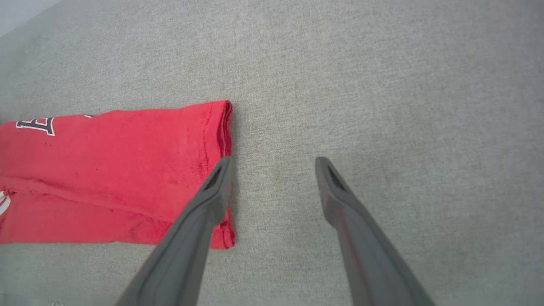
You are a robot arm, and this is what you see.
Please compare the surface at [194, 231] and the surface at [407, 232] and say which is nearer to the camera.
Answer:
surface at [194, 231]
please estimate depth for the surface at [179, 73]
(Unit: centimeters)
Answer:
20.9
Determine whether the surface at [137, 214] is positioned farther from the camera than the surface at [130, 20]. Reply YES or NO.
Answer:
NO
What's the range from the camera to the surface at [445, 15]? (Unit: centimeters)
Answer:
16.2
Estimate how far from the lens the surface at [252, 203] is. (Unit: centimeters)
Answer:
17.2
